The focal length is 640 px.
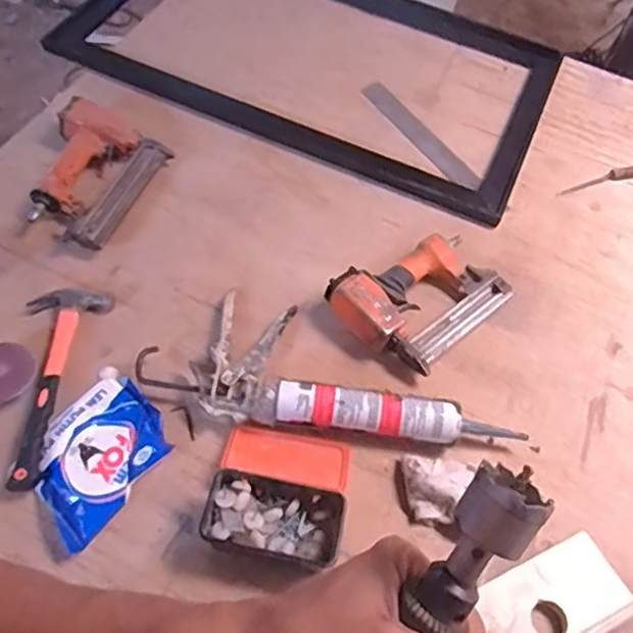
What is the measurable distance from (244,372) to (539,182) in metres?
0.58

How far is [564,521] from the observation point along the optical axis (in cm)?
74.7

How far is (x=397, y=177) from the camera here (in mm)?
1014

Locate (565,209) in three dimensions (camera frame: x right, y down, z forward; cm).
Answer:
(39.1, -16.8, 100.1)

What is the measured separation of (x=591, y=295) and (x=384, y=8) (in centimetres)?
69.6

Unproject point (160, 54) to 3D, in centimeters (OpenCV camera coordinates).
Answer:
(-26.5, -44.6, 108.4)

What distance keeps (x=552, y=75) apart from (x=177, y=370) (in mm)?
848

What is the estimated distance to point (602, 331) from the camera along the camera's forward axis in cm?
89.0

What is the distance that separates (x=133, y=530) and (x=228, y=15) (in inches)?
35.79

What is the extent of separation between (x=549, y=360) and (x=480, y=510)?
64.4 cm

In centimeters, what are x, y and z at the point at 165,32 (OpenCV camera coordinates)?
(-26.4, -49.8, 111.5)

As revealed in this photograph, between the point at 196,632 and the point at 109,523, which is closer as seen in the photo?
the point at 196,632

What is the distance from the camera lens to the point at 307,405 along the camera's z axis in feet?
2.42

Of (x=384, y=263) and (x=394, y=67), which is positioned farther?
(x=394, y=67)

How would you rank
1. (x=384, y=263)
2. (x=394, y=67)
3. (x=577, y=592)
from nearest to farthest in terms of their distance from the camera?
(x=577, y=592)
(x=384, y=263)
(x=394, y=67)

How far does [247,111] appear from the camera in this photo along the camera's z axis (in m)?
1.06

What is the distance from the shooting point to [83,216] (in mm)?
884

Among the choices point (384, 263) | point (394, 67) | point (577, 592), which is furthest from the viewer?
point (394, 67)

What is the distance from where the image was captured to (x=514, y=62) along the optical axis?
45.76 inches

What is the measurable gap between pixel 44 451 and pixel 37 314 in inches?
7.67

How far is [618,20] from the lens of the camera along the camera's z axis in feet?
7.02

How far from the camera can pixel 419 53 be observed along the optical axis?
1170 millimetres

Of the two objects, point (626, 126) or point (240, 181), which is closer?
point (240, 181)
